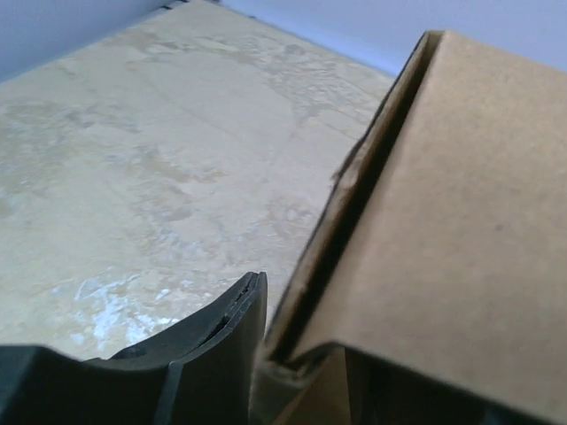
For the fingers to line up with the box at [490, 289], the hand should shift 1.7 in to the right.
